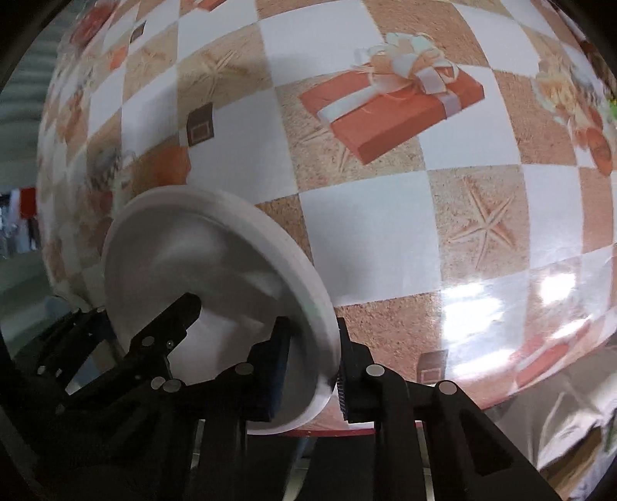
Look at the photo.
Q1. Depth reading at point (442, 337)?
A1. 0.096 metres.

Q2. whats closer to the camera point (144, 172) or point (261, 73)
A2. Point (261, 73).

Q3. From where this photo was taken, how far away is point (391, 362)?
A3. 0.103 metres.

